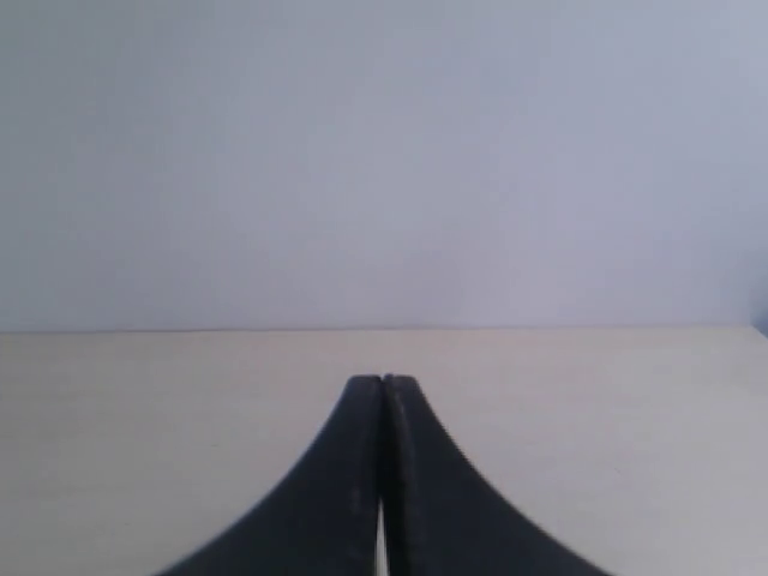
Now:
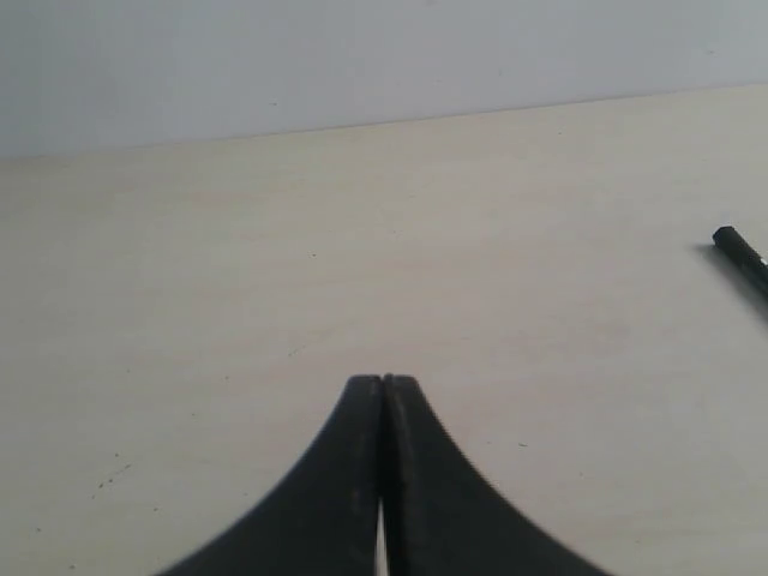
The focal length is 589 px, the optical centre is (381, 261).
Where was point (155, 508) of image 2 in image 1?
out of view
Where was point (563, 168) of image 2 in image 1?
hidden
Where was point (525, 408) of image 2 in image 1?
out of view
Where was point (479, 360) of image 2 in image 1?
out of view
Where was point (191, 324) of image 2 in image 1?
out of view
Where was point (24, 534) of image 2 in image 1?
out of view
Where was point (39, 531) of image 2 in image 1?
out of view
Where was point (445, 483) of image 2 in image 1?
on the gripper
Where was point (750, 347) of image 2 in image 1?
out of view
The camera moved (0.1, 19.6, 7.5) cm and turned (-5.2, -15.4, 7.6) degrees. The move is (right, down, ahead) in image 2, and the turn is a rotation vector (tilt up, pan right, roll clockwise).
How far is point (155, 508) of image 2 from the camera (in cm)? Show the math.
Same point in image 1: out of view, so can't triangulate
Depth by eye ≈ 29.3 cm
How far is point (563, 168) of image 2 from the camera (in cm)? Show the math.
Same point in image 1: hidden, so can't triangulate
Depth by eye ≈ 54.2 cm
